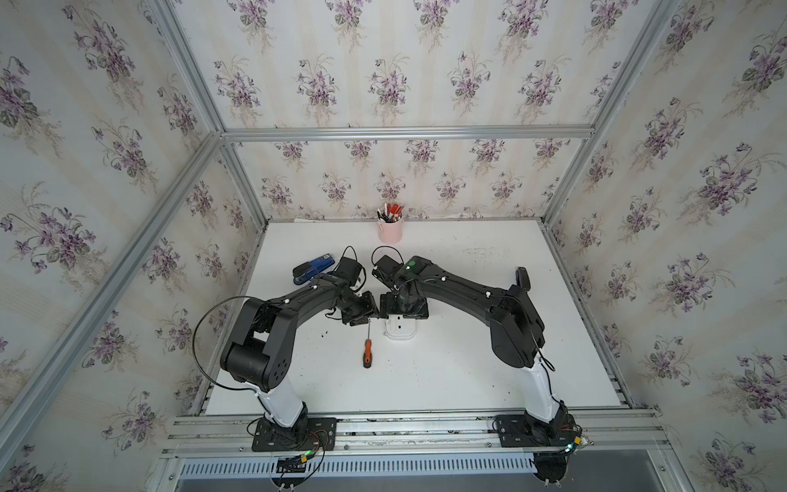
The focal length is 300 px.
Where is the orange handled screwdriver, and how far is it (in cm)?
(367, 356), 85.3 cm
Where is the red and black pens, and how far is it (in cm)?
(391, 214), 111.1 cm
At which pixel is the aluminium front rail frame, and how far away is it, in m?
(615, 433), 0.761 m
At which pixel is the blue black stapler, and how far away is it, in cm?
(303, 270), 101.8 cm
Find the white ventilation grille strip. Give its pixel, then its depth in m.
(524, 463), 0.715 m
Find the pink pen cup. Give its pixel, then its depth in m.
(391, 233), 1.148 m
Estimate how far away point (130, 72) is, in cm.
65.3
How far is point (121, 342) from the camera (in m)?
0.635
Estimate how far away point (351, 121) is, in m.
0.969
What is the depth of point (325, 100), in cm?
90.8
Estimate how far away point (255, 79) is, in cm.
86.0
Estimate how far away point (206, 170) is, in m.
0.857
